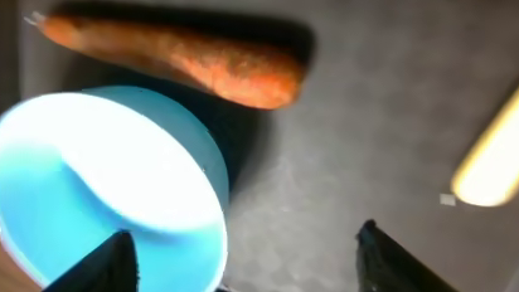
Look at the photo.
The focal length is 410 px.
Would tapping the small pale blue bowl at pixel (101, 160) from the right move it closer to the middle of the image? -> no
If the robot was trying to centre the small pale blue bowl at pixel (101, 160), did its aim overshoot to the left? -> no
